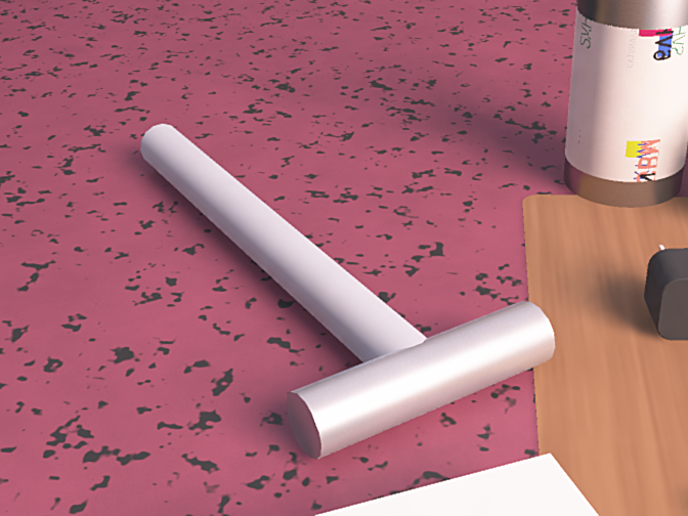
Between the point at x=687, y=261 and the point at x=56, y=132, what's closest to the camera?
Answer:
the point at x=687, y=261
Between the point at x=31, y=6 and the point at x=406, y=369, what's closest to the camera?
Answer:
the point at x=406, y=369
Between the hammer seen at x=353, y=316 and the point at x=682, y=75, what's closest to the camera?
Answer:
the hammer seen at x=353, y=316
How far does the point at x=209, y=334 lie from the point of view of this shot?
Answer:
49.2 centimetres
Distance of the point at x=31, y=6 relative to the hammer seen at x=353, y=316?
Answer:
56.2 centimetres
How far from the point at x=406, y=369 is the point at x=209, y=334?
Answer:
10.9 centimetres
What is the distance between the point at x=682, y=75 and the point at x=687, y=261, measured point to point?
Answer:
11.8 centimetres
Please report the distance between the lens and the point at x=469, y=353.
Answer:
43.4 centimetres
